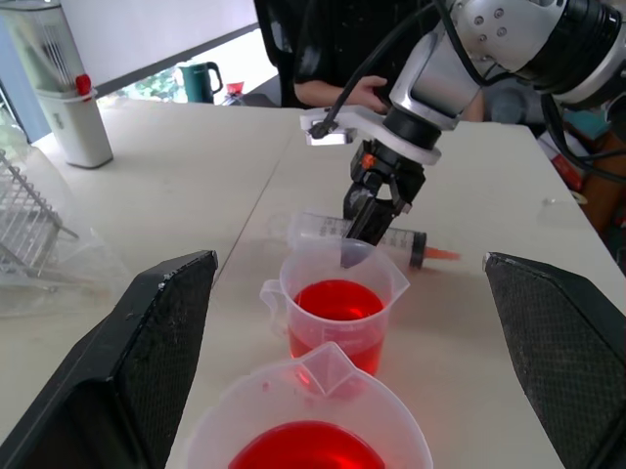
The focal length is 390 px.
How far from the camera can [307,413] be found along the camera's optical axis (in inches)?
7.71

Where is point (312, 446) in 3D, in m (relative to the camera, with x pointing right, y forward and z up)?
(0.000, 0.196, -0.106)

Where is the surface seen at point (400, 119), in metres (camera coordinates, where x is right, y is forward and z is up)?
(0.065, 0.287, 0.088)

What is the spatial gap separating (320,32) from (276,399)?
930 mm

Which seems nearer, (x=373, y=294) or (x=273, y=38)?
(x=373, y=294)

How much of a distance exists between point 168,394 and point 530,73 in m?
0.291

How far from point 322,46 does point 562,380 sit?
0.996 meters

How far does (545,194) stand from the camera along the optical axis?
489 mm

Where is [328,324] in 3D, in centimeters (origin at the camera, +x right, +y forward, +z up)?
(0.9, 22.1, -5.0)

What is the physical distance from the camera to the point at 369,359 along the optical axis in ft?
0.842

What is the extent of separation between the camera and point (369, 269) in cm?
26.8

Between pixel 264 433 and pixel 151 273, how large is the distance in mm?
149

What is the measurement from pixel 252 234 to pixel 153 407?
0.350 m

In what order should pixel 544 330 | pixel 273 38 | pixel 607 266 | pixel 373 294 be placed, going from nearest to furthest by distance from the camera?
pixel 544 330
pixel 373 294
pixel 607 266
pixel 273 38

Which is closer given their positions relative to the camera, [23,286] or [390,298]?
[390,298]

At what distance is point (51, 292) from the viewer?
0.331 m

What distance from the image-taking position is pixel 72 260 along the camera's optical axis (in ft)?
1.155

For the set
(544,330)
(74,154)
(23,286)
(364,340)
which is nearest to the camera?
(544,330)

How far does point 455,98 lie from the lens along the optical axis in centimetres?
27.1

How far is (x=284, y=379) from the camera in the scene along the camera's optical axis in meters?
0.183

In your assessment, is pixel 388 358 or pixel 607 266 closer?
pixel 388 358

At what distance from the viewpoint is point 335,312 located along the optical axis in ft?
0.913

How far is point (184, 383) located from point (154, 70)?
47.44 inches
